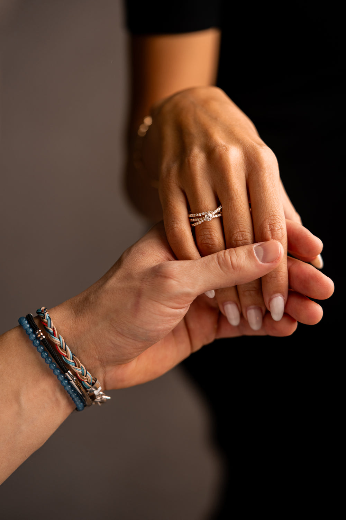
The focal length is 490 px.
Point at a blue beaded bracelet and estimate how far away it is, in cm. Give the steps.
Position in the image: (51, 364)
Edge pixels: (19, 318), (82, 408)
Apparent span = sqrt((82 - 19)^2 + (408 - 318)^2) = 110 px
Physical span ≈ 6.2 cm
Distance from the camera = focal length * physical span / apparent span = 490 * 6.2 / 110 = 27.6 cm
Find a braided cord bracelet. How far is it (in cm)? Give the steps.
Position in the image: (72, 358)
Edge pixels: (37, 309), (101, 402)
Apparent span = sqrt((101 - 37)^2 + (402 - 309)^2) = 113 px
Physical span ≈ 6.4 cm
Distance from the camera = focal length * physical span / apparent span = 490 * 6.4 / 113 = 27.8 cm
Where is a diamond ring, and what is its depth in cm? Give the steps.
Position in the image: (204, 216)
Edge pixels: (190, 220), (221, 211)
Apparent span = sqrt((221 - 190)^2 + (220 - 211)^2) = 32 px
Physical span ≈ 1.9 cm
Distance from the camera = focal length * physical span / apparent span = 490 * 1.9 / 32 = 29.1 cm
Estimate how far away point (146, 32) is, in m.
0.397
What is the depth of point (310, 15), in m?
0.386
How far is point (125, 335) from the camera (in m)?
0.278
